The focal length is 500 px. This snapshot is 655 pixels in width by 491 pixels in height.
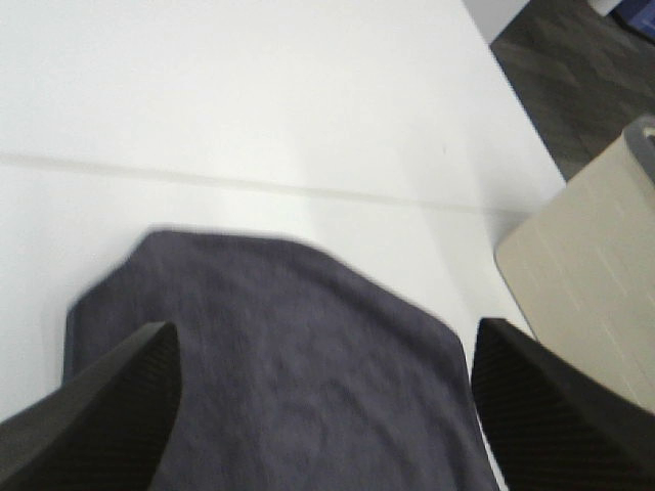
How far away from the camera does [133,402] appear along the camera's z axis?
0.306 feet

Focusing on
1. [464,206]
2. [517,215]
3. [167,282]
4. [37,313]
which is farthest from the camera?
[517,215]

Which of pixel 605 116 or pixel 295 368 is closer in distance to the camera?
pixel 295 368

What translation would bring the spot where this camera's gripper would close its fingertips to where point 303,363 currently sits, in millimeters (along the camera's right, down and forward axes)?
(-18, 80, 282)

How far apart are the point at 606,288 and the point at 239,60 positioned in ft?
1.493

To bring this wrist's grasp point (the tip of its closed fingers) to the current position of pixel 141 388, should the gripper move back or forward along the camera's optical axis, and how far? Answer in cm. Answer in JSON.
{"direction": "back", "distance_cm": 2.4}

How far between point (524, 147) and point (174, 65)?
573mm

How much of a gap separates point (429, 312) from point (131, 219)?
28.1 centimetres

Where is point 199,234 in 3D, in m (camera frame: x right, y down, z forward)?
(-0.105, 0.010, 0.421)

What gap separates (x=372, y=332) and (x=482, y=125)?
0.473m

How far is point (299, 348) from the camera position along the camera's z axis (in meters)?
0.409

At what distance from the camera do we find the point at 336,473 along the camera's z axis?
0.368m

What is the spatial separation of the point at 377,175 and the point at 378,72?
8.09 inches

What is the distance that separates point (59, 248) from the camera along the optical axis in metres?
0.360

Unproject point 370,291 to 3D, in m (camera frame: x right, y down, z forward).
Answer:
(0.042, 0.062, 0.463)

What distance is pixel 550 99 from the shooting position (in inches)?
119.84

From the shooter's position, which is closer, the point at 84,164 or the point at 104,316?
the point at 104,316

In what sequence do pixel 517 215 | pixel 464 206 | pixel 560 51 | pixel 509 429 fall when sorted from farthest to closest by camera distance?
1. pixel 560 51
2. pixel 517 215
3. pixel 464 206
4. pixel 509 429

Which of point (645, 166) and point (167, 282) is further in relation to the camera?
point (645, 166)

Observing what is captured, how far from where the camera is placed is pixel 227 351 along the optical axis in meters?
0.379

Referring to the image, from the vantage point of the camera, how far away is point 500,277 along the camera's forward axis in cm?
60.5

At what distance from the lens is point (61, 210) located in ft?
1.234

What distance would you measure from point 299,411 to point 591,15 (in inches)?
208.77

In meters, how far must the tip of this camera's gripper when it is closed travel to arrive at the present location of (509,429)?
0.042

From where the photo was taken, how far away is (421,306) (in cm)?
51.0

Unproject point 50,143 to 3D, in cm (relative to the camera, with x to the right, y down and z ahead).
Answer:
(-21.5, -6.2, 39.9)

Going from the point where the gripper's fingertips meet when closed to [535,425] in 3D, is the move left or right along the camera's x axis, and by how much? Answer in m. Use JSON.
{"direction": "right", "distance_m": 0.038}
